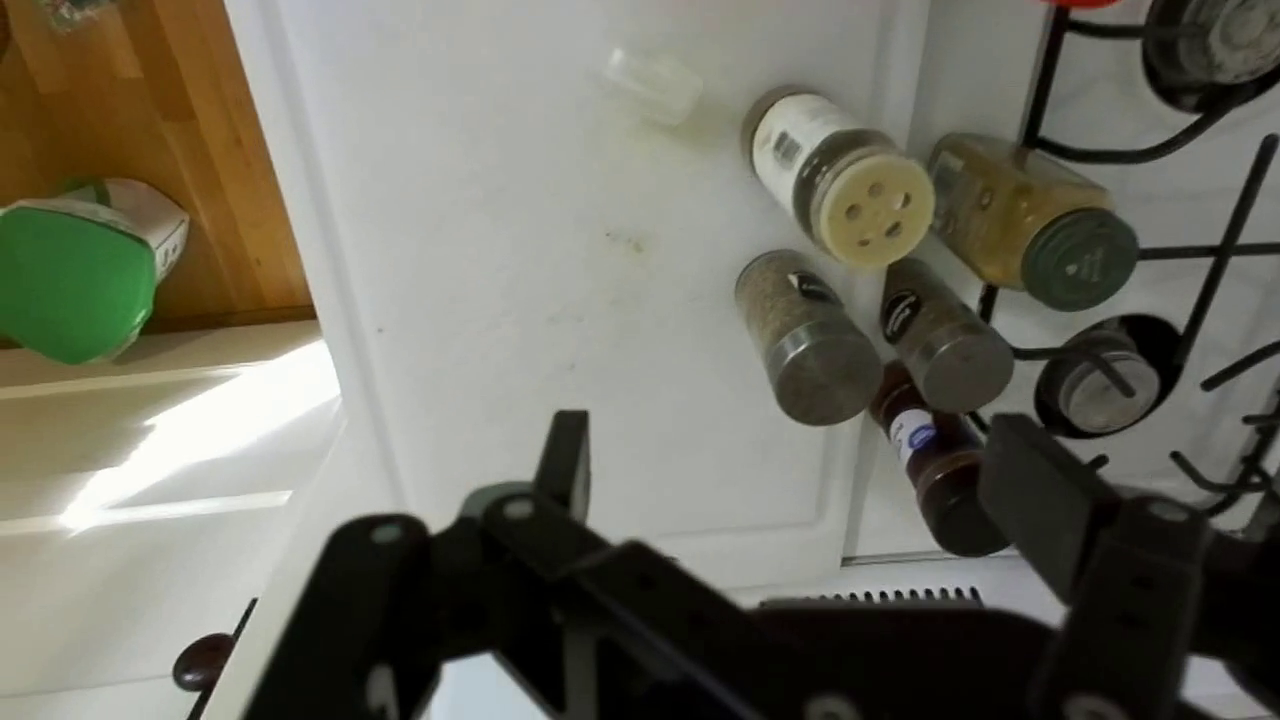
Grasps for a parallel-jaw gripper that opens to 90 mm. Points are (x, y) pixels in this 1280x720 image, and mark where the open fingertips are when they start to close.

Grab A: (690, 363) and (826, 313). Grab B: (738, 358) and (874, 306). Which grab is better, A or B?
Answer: B

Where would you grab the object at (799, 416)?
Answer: [[742, 379], [880, 310]]

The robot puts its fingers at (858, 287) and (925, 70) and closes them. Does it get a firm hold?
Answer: Yes

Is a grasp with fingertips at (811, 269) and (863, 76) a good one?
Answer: Yes

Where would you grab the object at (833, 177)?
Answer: [[776, 244], [911, 114]]

